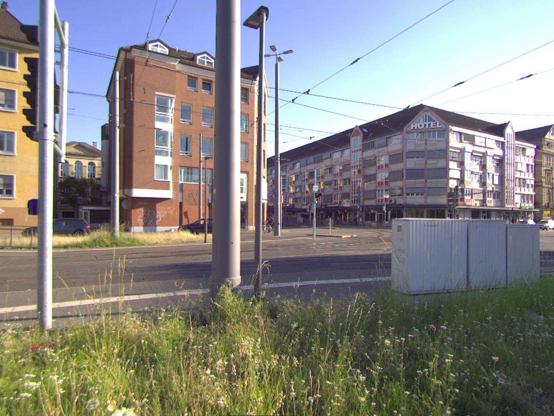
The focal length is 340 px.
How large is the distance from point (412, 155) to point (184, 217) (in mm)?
41459

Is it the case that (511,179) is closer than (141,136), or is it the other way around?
(141,136)

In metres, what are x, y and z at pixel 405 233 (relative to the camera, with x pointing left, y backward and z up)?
(-1.89, -5.14, -0.37)

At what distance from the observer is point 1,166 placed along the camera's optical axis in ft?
85.9

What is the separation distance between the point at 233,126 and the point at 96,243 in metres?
13.9

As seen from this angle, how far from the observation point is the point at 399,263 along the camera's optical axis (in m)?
5.19

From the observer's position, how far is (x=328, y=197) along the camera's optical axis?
78.4 metres

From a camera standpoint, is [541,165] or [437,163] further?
[541,165]

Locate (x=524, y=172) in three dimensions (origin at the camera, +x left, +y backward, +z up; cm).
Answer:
(-5074, -7229, 692)

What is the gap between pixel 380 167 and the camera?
6370 centimetres

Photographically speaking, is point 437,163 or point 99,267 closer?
point 99,267

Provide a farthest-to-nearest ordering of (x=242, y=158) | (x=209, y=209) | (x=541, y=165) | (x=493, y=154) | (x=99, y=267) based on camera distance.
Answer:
(x=541, y=165)
(x=493, y=154)
(x=242, y=158)
(x=99, y=267)
(x=209, y=209)

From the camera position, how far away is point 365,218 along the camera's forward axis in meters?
68.1

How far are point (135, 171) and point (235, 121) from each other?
1198 inches

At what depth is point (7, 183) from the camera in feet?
86.9

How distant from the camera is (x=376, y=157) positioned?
6490 cm

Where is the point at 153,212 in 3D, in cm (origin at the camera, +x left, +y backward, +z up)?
(1250, -3386, -43)

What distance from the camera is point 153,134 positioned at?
33090 mm

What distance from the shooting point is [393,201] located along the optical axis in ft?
197

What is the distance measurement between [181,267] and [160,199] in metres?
27.0

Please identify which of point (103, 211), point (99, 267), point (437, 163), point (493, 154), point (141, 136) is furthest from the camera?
point (493, 154)

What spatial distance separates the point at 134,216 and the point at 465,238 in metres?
32.1

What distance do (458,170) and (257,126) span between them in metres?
63.4
